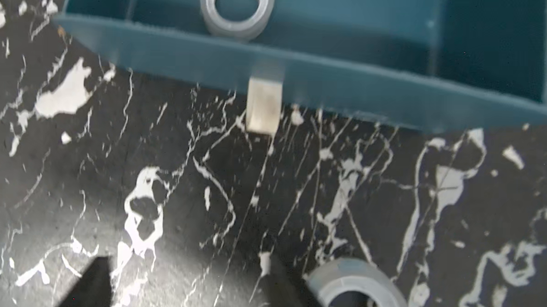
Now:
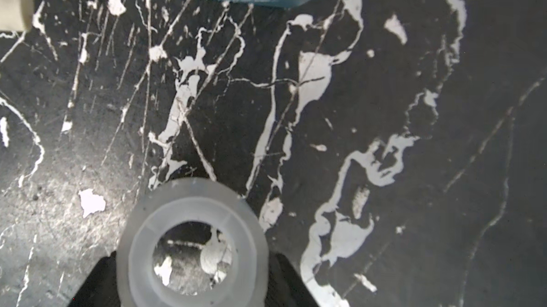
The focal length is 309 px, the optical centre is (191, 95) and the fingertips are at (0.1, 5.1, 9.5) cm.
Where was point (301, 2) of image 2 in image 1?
[437, 130]
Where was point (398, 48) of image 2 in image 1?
[516, 172]
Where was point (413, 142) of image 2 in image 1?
[541, 250]
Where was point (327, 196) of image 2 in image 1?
[469, 288]
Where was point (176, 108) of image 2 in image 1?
[339, 197]
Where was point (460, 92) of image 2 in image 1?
out of view
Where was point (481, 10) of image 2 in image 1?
out of view
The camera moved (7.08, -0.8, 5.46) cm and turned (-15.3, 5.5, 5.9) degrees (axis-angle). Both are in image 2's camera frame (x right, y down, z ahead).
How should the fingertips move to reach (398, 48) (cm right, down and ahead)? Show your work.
Same point in image 1: (516, 172)
Lens distortion: small
Without the rotation = (516, 172) rotated by (15.3, -5.5, -5.9) degrees = (456, 56)
Parallax in x = 456 - 398 = 58 px
Pixels from centre = 456 - 191 = 265 px
Depth = (focal length × move right - pixels from centre × move ahead) / parallax = (309 × 7.08 - 265 × 5.46) / 58 = (2187.72 - 1446.9) / 58 = 740.82 / 58 = 12.8 cm
Right of the camera = (x - centre x) × depth / focal length = (398 - 191) × 12.8 / 309 = 8.6 cm
Down from the camera = (y - centre y) × depth / focal length = (48 - 95) × 12.8 / 309 = -1.9 cm
From the fingertips = (right, down, depth) - fingertips = (8.6, -1.9, 12.8) - (0.1, 5.1, 9.5) = (8.5, -7.0, 3.3) cm
If I closed now, would that point be between the fingertips? no
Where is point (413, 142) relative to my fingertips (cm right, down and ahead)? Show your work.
Same point in image 1: (541, 250)
Lens distortion: small
Without the rotation = (541, 250) rotated by (15.3, -5.5, -5.9) degrees = (467, 119)
Parallax in x = 467 - 413 = 54 px
Pixels from centre = 467 - 191 = 276 px
Depth = (focal length × move right - pixels from centre × move ahead) / parallax = (309 × 7.08 - 276 × 5.46) / 54 = (2187.72 - 1506.96) / 54 = 680.76 / 54 = 12.6 cm
Right of the camera = (x - centre x) × depth / focal length = (413 - 191) × 12.6 / 309 = 9.1 cm
Down from the camera = (y - centre y) × depth / focal length = (142 - 95) × 12.6 / 309 = 1.9 cm
From the fingertips = (right, down, depth) - fingertips = (9.1, 1.9, 12.6) - (0.1, 5.1, 9.5) = (9.0, -3.2, 3.1) cm
If I closed now, would that point be between the fingertips? no
